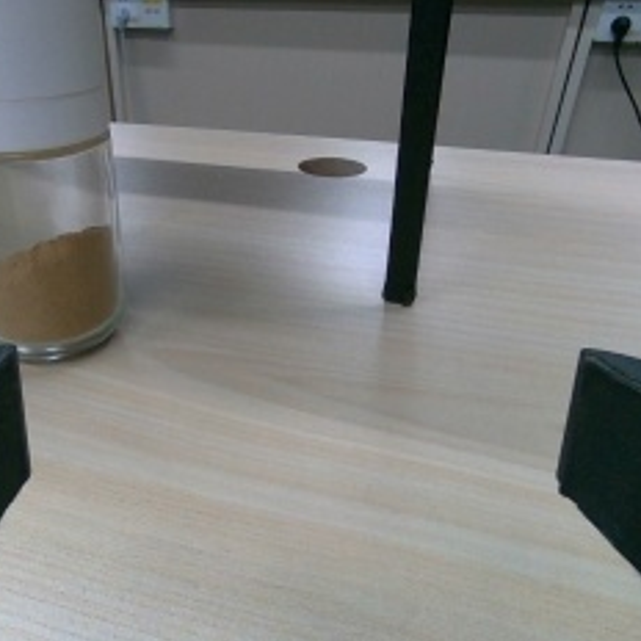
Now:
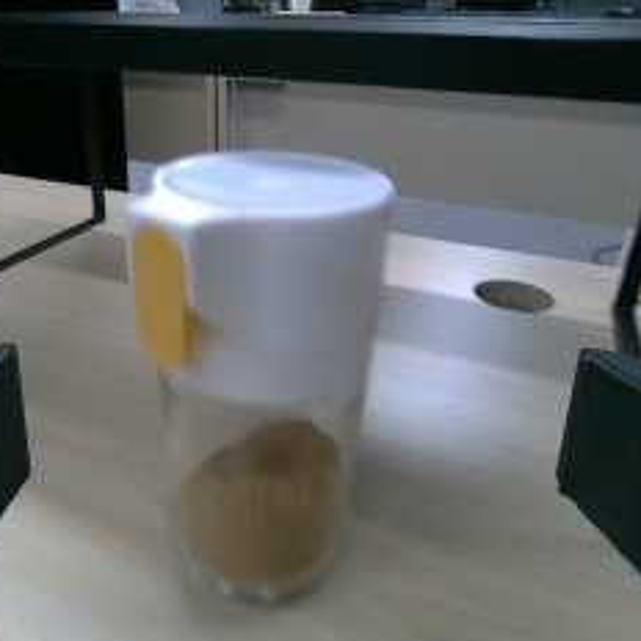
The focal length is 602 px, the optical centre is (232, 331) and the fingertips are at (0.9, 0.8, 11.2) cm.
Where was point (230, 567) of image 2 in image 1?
[22, 333]
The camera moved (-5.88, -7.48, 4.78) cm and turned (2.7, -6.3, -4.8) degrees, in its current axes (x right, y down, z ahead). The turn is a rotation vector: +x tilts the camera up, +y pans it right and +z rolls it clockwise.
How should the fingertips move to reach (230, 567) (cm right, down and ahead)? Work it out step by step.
Match in image 1: (22, 333)
Lens distortion: small
Without the rotation = (22, 333) rotated by (-2.7, 6.3, 4.8) degrees = (93, 347)
Disparity in y = 347 - 567 = -220 px
Pixels from centre = 347 - 331 = 16 px
Depth = (focal length × move down - pixels from centre × move ahead) / disparity = (602 × (-7.48) - 16 × 4.78) / (-220) = (-4502.96 - 76.48) / (-220) = -4579.44 / (-220) = 20.8 cm
Right of the camera = (x - centre x) × depth / focal length = (230 - 232) × 20.8 / 602 = -0.1 cm
Down from the camera = (y - centre y) × depth / focal length = (567 - 331) × 20.8 / 602 = 8.2 cm
From the fingertips = (right, down, depth) - fingertips = (-0.1, 8.2, 20.8) - (0.9, 0.8, 11.2) = (-1.0, 7.4, 9.6) cm
Between the fingers? no
